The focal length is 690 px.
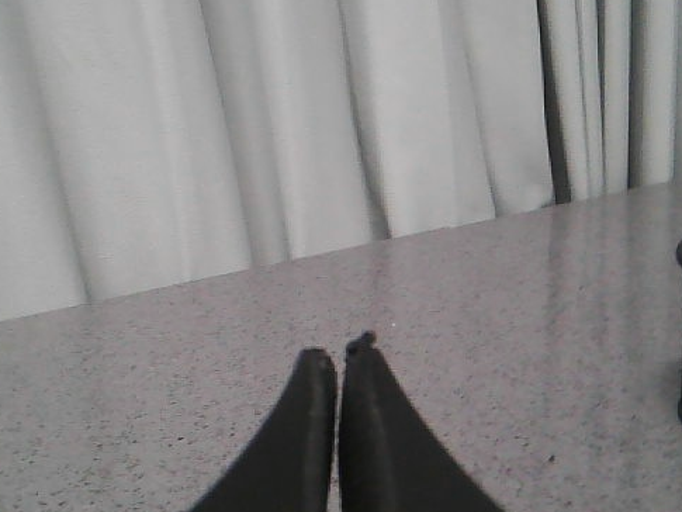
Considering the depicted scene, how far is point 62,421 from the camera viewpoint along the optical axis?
462mm

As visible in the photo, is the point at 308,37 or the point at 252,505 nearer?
the point at 252,505

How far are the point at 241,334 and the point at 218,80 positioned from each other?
0.25 meters

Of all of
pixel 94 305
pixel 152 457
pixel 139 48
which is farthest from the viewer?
pixel 94 305

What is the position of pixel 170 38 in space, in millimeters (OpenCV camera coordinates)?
(-146, -186, 584)

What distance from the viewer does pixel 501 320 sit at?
21.23 inches

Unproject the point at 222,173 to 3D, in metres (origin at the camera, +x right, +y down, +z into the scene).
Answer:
(-0.111, -0.077, 0.648)

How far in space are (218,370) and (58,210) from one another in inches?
9.18

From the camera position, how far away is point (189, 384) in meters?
0.49

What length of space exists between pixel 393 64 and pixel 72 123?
1.017 ft

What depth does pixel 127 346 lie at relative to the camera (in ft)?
1.82

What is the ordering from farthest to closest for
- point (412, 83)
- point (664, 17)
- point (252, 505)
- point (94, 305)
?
1. point (664, 17)
2. point (412, 83)
3. point (94, 305)
4. point (252, 505)

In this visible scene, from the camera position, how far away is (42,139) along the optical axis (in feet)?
1.96

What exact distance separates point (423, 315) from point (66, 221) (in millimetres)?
331

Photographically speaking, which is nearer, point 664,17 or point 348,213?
point 348,213

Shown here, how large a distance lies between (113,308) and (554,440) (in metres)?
0.40

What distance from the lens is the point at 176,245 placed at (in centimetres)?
65.5

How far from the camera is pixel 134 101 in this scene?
0.61 metres

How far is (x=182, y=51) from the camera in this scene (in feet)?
1.95

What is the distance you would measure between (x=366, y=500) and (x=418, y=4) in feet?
2.14

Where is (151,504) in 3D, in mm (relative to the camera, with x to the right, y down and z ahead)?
(-100, 129, 378)

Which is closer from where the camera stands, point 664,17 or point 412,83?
point 412,83

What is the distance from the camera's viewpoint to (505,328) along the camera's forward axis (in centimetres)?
52.6
